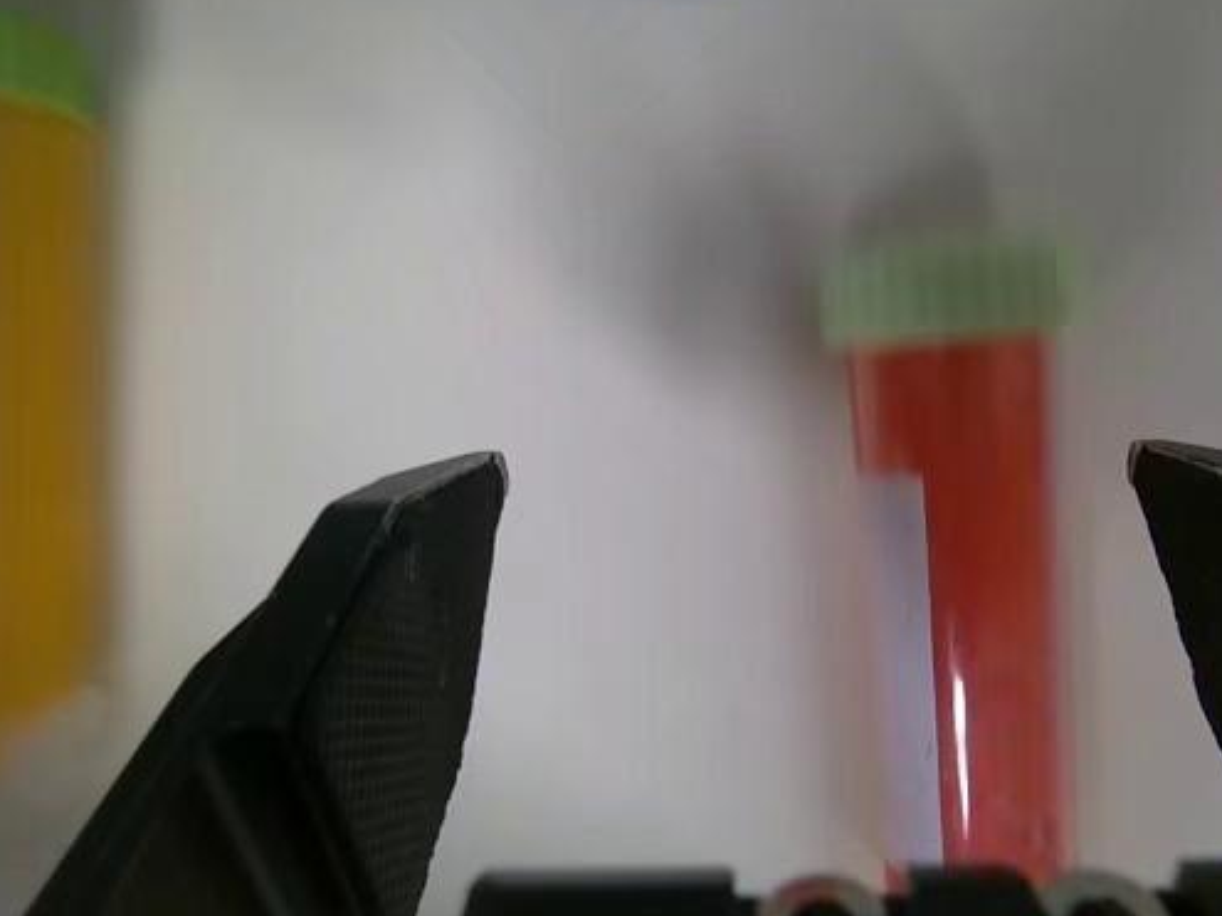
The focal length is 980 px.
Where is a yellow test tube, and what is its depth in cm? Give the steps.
Pixel: (30, 332)
Endpoints: (29, 20), (29, 727)
Size in the image = 727 − 20 = 707 px
True size ≈ 10.2 cm
Distance = focal length × true size ÷ size in the image = 980 × 10.2 ÷ 707 = 14.1 cm
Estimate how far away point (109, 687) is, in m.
0.149
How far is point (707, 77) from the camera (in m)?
0.143
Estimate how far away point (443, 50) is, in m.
0.145
